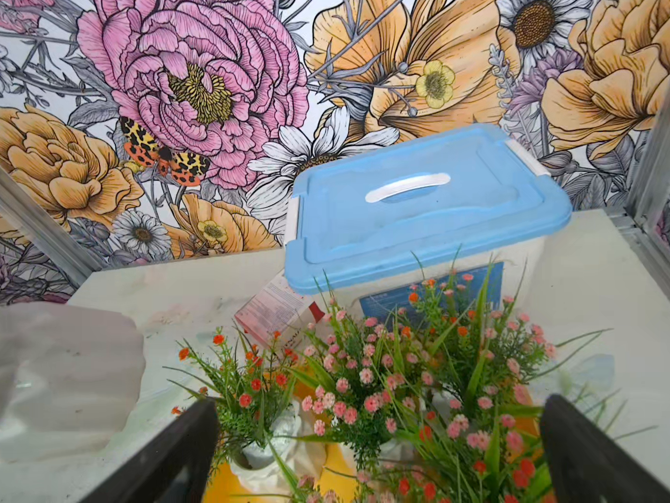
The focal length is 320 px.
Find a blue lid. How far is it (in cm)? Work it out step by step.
Location: (426, 197)
Opposite edges: (288, 237), (545, 170)
Size in pixels = √((545 − 288)² + (237 − 170)²) = 266 px
True size ≈ 31.8 cm
Distance = focal length × true size / size in pixels = 320 × 31.8 / 266 = 38.3 cm
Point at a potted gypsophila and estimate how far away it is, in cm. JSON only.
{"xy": [246, 379], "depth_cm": 32.3}
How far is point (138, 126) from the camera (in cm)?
58.0
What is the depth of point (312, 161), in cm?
60.0
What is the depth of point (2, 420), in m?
0.166
